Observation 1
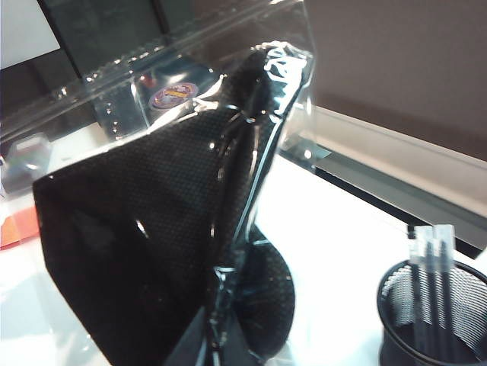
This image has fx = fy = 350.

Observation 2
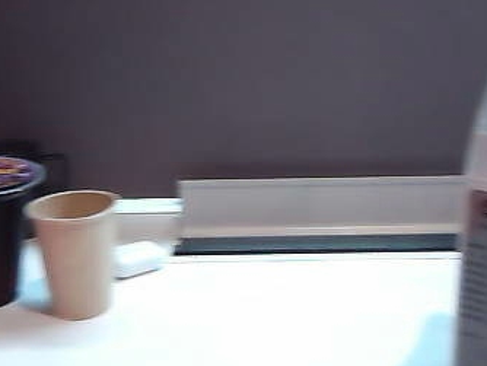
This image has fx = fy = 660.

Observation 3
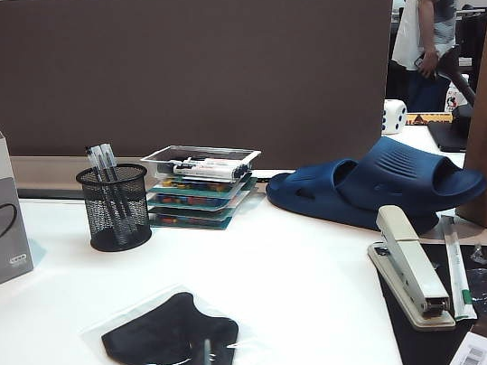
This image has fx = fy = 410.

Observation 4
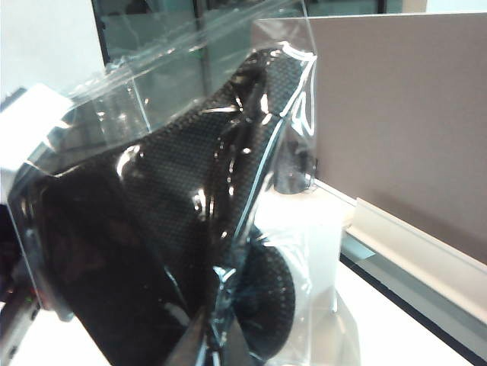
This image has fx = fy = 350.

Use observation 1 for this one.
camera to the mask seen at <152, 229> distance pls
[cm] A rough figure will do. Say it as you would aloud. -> Nine centimetres.
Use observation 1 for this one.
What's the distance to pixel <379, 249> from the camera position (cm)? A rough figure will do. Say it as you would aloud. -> Forty-two centimetres.
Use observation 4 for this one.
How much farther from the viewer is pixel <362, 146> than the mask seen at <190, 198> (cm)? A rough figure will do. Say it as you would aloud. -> Fifty-two centimetres.
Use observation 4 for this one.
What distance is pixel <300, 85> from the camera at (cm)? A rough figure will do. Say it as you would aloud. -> Ten centimetres.
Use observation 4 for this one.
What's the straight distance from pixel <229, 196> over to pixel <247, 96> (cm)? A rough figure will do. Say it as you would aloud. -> Three centimetres.
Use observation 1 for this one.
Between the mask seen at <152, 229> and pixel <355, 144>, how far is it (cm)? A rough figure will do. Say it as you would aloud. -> Fifty-three centimetres.
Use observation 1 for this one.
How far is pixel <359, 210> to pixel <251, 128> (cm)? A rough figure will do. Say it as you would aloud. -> Forty-one centimetres.
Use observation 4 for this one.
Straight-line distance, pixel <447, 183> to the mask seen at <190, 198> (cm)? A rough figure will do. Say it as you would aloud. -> Forty-nine centimetres.
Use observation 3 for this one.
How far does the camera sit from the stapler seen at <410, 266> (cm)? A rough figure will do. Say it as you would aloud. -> Forty centimetres.
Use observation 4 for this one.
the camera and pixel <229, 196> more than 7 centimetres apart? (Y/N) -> Y.
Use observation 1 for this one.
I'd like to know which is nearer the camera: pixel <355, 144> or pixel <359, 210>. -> Pixel <359, 210>.
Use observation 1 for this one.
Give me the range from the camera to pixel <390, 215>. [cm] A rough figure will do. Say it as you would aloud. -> Forty-six centimetres.
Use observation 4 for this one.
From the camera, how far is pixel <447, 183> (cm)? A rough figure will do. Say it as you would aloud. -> Forty-eight centimetres.
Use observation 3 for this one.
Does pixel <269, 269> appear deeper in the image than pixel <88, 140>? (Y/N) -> N.
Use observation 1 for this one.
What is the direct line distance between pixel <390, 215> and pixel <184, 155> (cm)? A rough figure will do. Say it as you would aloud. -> Forty-two centimetres.
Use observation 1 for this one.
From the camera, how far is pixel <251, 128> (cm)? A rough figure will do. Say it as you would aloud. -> Ten centimetres.
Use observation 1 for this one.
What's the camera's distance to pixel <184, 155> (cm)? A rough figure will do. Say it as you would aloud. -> Ten centimetres.
